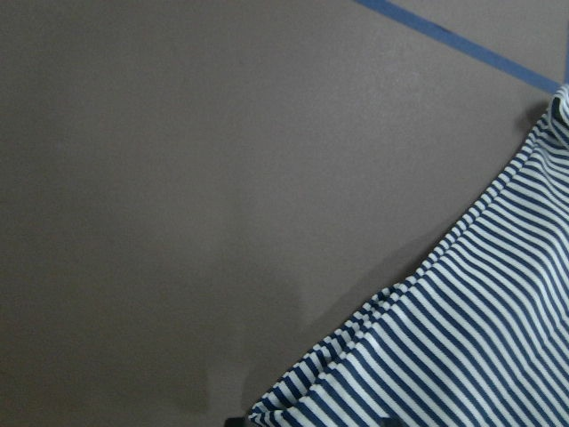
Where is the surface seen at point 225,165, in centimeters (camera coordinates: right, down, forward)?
(-2.9, -2.5, 20.4)

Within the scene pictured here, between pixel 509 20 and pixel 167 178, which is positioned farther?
pixel 509 20

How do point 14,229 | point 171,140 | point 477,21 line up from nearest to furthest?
point 14,229 < point 171,140 < point 477,21

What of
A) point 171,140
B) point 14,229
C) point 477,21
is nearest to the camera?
point 14,229

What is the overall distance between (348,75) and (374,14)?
0.045 meters

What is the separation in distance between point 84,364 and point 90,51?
141mm

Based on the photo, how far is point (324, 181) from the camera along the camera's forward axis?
0.217 metres

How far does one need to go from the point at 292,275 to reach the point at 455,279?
9.3 centimetres

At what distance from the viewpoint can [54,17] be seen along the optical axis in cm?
19.0

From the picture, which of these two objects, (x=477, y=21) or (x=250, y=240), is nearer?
(x=250, y=240)

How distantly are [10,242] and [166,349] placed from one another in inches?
3.12

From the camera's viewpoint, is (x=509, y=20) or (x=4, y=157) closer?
(x=4, y=157)

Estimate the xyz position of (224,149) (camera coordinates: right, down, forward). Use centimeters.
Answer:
(-3.0, -3.3, 20.5)

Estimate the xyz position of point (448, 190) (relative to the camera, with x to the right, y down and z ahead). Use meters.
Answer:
(0.094, -0.014, 0.238)

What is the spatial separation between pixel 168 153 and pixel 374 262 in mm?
118

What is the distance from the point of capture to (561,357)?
23.7cm

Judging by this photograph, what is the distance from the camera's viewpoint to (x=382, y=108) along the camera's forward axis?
233 millimetres

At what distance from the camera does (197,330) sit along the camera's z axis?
18.8cm

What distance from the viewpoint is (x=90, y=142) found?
0.187 m

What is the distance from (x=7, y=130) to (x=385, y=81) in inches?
7.53

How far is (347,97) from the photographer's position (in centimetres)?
22.9

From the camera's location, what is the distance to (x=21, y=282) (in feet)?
0.562

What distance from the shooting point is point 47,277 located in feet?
0.571
